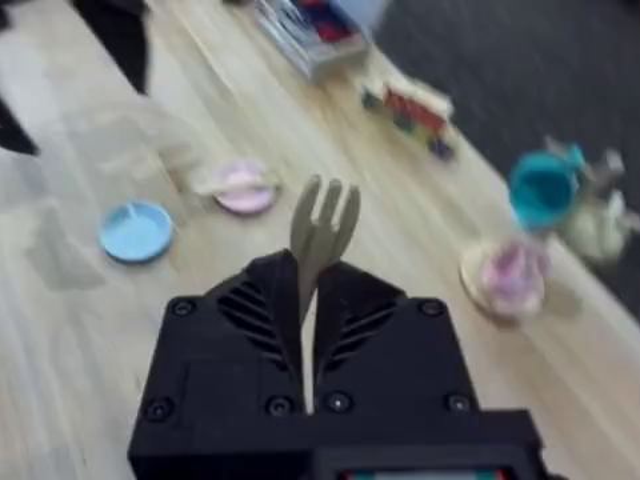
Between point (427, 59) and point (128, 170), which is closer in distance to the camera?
point (128, 170)

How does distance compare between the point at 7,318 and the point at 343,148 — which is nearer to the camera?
the point at 7,318

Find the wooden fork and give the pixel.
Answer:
[322, 224]

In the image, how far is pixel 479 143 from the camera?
197.7cm

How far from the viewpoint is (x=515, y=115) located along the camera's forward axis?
210.6 cm

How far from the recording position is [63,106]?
637 millimetres

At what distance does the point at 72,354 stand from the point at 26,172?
0.807ft

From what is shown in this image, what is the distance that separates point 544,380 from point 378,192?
11.32 inches

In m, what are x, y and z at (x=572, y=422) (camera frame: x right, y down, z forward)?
(0.257, 0.186, 0.508)

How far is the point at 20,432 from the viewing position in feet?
1.39

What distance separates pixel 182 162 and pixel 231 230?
0.12 metres

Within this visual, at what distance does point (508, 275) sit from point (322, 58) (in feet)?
1.34

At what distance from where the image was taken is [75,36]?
2.342ft

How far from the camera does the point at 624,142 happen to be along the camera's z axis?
6.943 ft

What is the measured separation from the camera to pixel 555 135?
2.07m

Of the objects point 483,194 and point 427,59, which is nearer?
point 483,194

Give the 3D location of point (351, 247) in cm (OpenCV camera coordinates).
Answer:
(3.7, 0.9, 58.3)

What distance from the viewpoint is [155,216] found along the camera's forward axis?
557 millimetres
